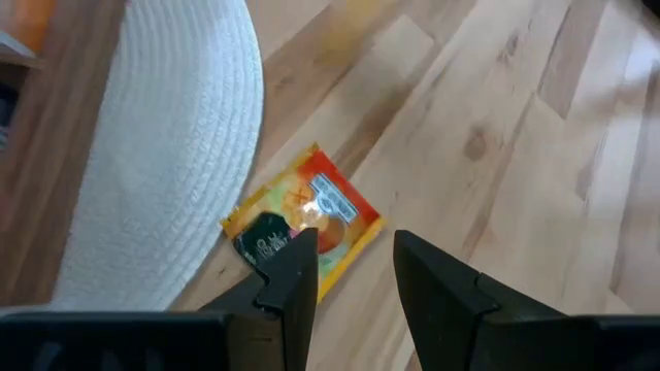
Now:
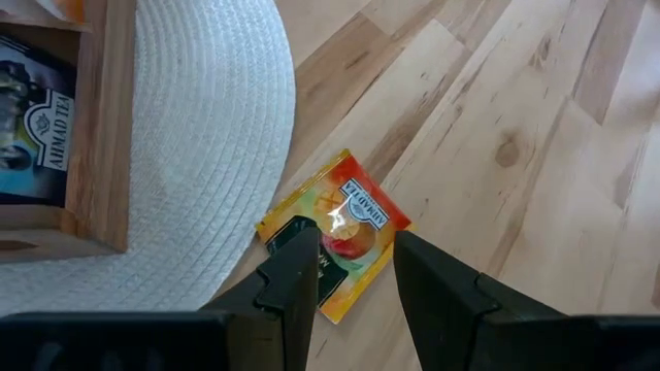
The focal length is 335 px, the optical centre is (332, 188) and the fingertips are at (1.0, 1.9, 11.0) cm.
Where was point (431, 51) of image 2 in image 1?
[401, 45]
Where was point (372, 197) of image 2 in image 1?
[341, 191]
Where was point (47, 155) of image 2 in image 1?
out of view
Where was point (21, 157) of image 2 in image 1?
out of view
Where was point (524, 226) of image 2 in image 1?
[491, 217]
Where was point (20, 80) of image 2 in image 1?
out of view
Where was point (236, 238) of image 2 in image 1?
[201, 236]
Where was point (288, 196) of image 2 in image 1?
[254, 192]
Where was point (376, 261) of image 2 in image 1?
[346, 255]
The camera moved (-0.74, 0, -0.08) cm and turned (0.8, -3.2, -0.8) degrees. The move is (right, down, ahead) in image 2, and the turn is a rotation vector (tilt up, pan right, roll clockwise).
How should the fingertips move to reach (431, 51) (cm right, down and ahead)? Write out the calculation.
In image 1: (401, 45)
Lens distortion: small
Corrected for the turn = (401, 45) rotated by (-0.8, 3.2, 0.8) degrees = (422, 50)
Disparity in x = 422 - 431 = -9 px, too small to triangulate
Estimated depth ≈ 26.0 cm
Right of the camera = (x - centre x) · depth / focal length = (431 - 332) · 26.0 / 335 = 7.7 cm
Down from the camera = (y - centre y) · depth / focal length = (51 - 188) · 26.0 / 335 = -10.6 cm
Offset = (right, down, depth) - fingertips = (7.7, -10.6, 26.0) - (1.0, 1.9, 11.0) = (6.7, -12.5, 15.0) cm
Between the fingers? no
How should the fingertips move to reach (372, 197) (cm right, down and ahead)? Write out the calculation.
In image 1: (341, 191)
Lens distortion: small, but the point shifts too little to triangulate reliably
Estimated depth ≈ 20.2 cm
Right of the camera = (x - centre x) · depth / focal length = (372 - 332) · 20.2 / 335 = 2.4 cm
Down from the camera = (y - centre y) · depth / focal length = (197 - 188) · 20.2 / 335 = 0.5 cm
Offset = (right, down, depth) - fingertips = (2.4, 0.5, 20.2) - (1.0, 1.9, 11.0) = (1.4, -1.4, 9.2) cm
Between the fingers? no
